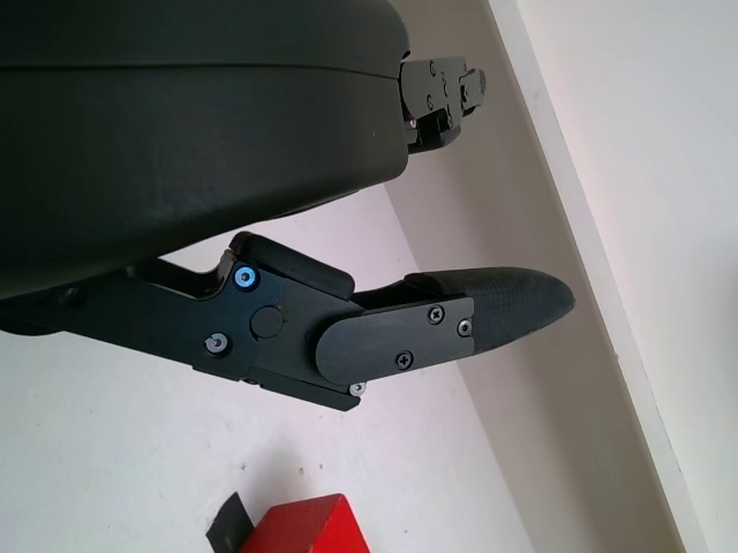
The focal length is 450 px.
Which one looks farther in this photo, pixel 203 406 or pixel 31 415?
pixel 203 406

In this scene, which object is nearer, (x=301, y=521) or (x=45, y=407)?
(x=45, y=407)

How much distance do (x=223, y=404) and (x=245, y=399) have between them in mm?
15

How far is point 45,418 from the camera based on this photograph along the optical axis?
0.148 meters

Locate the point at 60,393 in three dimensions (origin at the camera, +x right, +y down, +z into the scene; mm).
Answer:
(-106, 41, 155)

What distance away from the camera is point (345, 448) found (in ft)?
0.994

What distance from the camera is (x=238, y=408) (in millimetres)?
226

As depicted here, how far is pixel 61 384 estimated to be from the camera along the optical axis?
156 millimetres

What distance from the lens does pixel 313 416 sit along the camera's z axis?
0.916 feet

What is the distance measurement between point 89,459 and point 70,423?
0.014m

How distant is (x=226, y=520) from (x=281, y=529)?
0.025 m

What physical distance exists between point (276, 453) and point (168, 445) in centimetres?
7.0

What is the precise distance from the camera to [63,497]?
147 mm

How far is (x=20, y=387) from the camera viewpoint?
5.68 inches

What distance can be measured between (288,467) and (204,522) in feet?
0.205

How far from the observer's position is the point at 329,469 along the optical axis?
280 millimetres

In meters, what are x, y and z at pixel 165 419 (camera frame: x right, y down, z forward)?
(-0.085, 0.061, 0.188)

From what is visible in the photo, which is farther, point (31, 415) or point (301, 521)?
point (301, 521)

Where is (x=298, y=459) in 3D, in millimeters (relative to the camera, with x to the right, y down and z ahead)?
(-40, 105, 256)

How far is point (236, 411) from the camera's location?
224 mm

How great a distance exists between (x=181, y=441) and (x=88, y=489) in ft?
0.136
